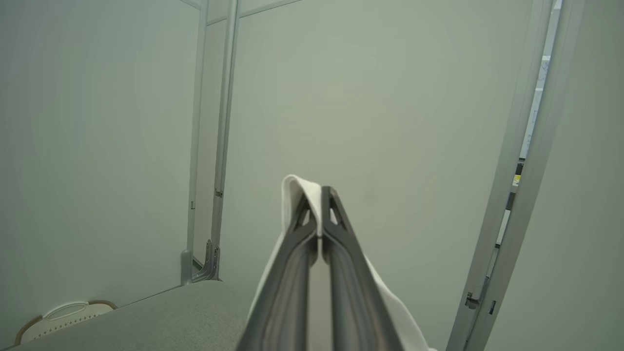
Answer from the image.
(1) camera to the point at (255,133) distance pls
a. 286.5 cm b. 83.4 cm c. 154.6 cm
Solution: b
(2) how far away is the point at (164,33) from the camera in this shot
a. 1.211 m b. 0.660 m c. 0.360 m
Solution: b
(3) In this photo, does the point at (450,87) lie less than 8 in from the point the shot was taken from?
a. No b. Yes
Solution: a
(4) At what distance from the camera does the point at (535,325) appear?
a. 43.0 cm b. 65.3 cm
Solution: a
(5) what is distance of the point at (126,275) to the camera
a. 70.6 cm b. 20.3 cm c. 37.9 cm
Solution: a
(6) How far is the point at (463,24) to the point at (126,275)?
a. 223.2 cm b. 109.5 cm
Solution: b
